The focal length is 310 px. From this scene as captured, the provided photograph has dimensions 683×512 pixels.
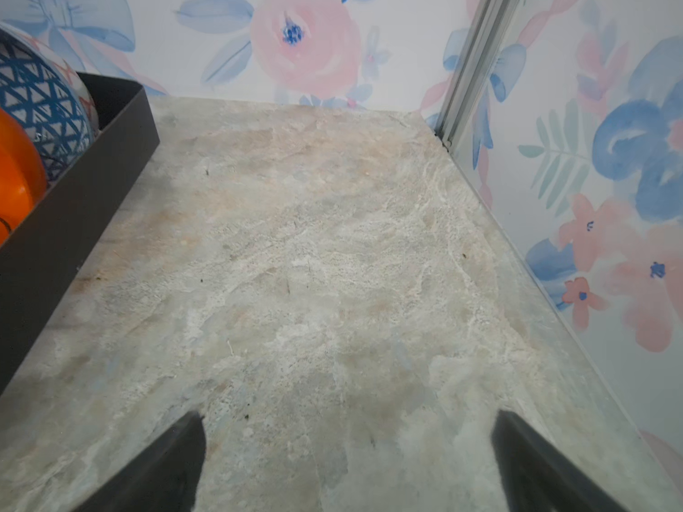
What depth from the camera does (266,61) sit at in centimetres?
40.5

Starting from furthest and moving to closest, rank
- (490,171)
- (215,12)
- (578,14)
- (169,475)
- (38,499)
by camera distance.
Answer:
(490,171)
(215,12)
(578,14)
(38,499)
(169,475)

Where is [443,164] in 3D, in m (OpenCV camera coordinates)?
(0.137, -0.115, 0.404)

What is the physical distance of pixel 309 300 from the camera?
0.25 meters

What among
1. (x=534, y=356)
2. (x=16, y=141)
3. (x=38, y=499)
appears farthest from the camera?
(x=534, y=356)

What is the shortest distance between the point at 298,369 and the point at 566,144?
346 millimetres

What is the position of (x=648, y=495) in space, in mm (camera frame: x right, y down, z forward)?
(197, 143, 190)

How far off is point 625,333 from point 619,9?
27.3 cm

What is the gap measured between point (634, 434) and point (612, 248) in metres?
0.15

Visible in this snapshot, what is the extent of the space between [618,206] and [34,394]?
0.46 metres

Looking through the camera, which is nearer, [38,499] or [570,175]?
[38,499]

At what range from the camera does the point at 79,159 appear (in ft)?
0.66

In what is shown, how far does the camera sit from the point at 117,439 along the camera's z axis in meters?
0.17

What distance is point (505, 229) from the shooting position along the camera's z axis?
1.332 feet

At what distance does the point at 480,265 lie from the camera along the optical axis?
0.30 m

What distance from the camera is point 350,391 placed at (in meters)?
0.21

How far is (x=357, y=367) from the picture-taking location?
21.7 centimetres

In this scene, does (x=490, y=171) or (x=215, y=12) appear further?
(x=490, y=171)

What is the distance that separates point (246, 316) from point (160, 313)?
0.06 m

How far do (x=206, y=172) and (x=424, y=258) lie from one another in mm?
238

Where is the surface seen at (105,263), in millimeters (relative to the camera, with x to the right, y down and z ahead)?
(-180, 5, 239)

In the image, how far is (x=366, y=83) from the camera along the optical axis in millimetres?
445

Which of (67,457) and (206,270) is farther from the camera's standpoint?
(206,270)
